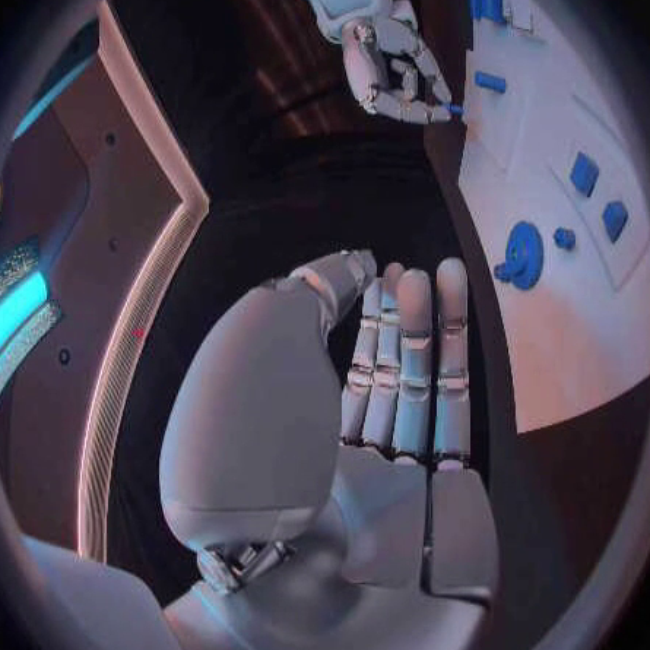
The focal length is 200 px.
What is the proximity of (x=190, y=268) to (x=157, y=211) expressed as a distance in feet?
1.85

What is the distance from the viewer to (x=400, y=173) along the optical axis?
95.6 centimetres

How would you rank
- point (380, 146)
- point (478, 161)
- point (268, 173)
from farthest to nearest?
point (268, 173), point (380, 146), point (478, 161)

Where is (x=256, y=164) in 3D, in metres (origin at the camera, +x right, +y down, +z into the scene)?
(-0.501, -0.951, 1.234)

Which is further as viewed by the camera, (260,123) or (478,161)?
(260,123)

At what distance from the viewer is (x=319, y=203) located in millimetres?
1046

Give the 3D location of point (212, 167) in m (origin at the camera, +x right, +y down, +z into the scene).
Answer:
(-0.961, -1.092, 1.342)

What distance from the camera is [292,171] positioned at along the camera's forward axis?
3.936 ft

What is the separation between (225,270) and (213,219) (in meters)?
0.63

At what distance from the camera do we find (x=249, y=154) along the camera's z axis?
118.9cm

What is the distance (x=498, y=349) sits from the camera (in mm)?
232

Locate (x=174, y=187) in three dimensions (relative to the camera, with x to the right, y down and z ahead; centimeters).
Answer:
(-131.5, -97.3, 128.5)

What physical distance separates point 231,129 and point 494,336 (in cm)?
168.3

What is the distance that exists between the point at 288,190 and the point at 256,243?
378 millimetres

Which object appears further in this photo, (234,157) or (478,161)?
(234,157)

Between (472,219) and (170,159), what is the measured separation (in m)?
2.17

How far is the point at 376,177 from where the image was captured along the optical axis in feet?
3.27

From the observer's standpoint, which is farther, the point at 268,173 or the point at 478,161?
the point at 268,173

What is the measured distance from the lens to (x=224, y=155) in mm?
1239

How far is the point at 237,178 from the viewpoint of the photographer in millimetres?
1369

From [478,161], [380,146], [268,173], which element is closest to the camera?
[478,161]

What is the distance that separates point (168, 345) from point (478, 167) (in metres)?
1.52

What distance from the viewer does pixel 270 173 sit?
1253 mm
